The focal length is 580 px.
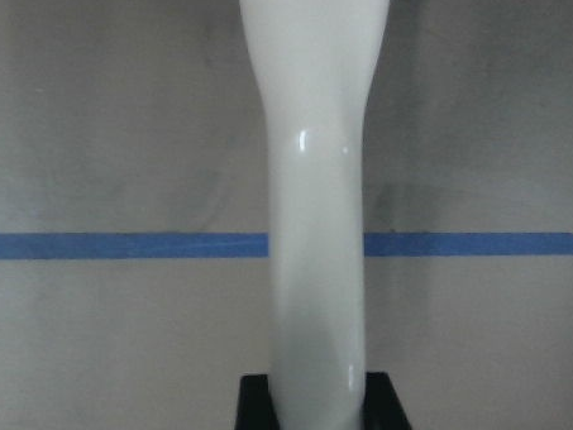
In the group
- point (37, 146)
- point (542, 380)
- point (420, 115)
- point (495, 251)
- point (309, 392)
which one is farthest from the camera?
point (542, 380)

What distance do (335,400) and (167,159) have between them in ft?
0.37

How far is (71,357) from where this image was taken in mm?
227

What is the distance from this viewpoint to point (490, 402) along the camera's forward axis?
26.8 centimetres

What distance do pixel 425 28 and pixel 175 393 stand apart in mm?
174

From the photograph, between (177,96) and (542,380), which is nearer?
(177,96)

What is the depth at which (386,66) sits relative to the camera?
0.716 feet

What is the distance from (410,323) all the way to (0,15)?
0.20 m

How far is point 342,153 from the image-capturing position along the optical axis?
0.13 metres

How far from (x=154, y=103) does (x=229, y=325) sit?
92mm

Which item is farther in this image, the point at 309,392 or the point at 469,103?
the point at 469,103

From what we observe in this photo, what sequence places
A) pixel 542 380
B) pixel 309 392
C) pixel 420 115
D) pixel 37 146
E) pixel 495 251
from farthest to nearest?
1. pixel 542 380
2. pixel 495 251
3. pixel 420 115
4. pixel 37 146
5. pixel 309 392

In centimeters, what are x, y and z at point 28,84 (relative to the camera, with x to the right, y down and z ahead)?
(-8.9, -4.5, 19.8)

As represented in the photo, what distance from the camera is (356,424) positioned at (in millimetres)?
138

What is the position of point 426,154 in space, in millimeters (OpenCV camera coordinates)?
(55, -24, 231)

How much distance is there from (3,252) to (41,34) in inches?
3.12

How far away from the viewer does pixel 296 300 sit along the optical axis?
134 millimetres

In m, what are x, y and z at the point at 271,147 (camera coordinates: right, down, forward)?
(-0.004, -0.016, 0.136)

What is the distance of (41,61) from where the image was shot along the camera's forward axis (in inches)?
7.75

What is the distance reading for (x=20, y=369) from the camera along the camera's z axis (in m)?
0.23

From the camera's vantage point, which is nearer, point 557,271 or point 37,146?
point 37,146

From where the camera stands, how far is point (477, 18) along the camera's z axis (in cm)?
21.9

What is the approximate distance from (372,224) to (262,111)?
6.3 centimetres
